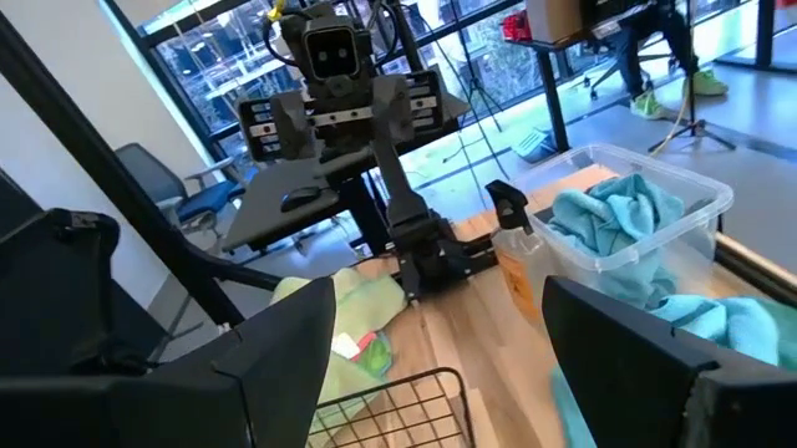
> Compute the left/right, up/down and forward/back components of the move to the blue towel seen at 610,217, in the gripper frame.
Right 0.238 m, then down 0.109 m, then forward 0.366 m.
